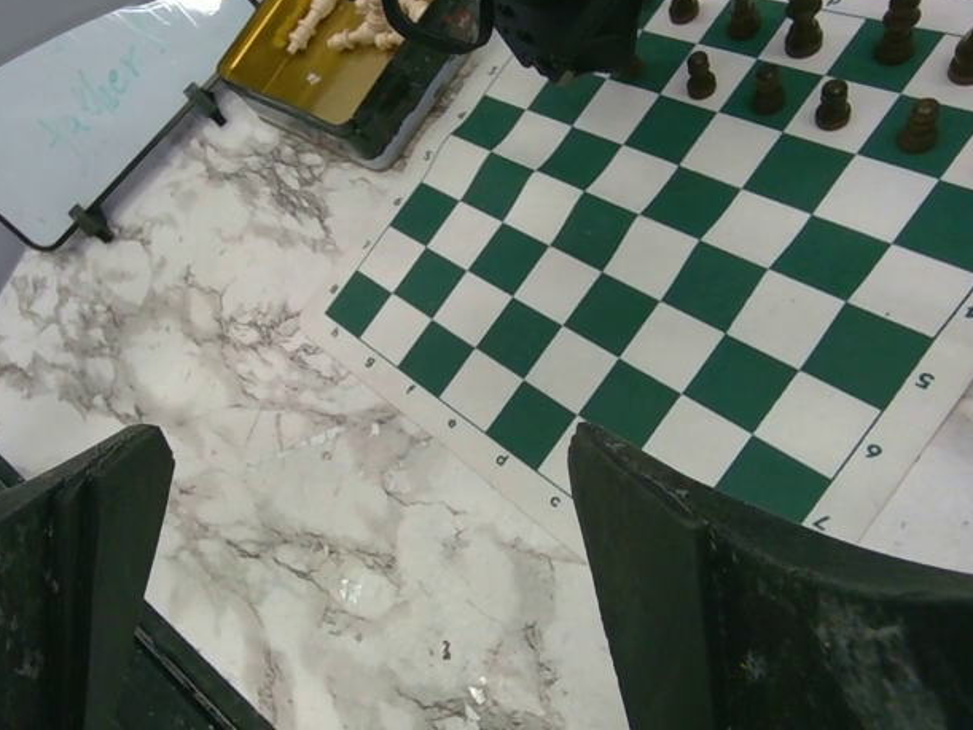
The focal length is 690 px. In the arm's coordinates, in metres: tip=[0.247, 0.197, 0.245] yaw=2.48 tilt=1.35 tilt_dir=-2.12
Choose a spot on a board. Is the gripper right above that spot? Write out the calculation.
Board: at (688, 271)
Where the gripper would land: (608, 573)
Error right in the image: about 0.064 m
Error up in the image: about 0.146 m
Image right, in the arm's axes = (cos(yaw), sin(yaw)) = (cos(2.48), sin(2.48)) = (-0.789, 0.614)
Image up, in the arm's axes = (-sin(yaw), cos(yaw)) = (-0.614, -0.789)
Move = error right * image right + error up * image up = 0.064 * (-0.789, 0.614) + 0.146 * (-0.614, -0.789) = (-0.140, -0.076) m
Goal = tip + move = (0.247, 0.197) + (-0.140, -0.076) = (0.107, 0.121) m
Distance to move = sqrt((-0.140)^2 + (-0.076)^2) = 0.159 m
Lined up (within 0.02 m)? 0.159 >= 0.02, so no
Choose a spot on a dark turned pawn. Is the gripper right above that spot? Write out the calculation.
Dark turned pawn: at (919, 133)
Where the gripper would land: (608, 573)
Error right in the image: about 0.174 m
Error up in the image: about 0.180 m
Image right, in the arm's axes = (cos(yaw), sin(yaw)) = (cos(2.48), sin(2.48)) = (-0.789, 0.614)
Image up, in the arm's axes = (-sin(yaw), cos(yaw)) = (-0.614, -0.789)
Move = error right * image right + error up * image up = 0.174 * (-0.789, 0.614) + 0.180 * (-0.614, -0.789) = (-0.248, -0.035) m
Goal = tip + move = (0.247, 0.197) + (-0.248, -0.035) = (-0.001, 0.162) m
Distance to move = sqrt((-0.248)^2 + (-0.035)^2) = 0.250 m
Lined up (within 0.02 m)? 0.250 >= 0.02, so no
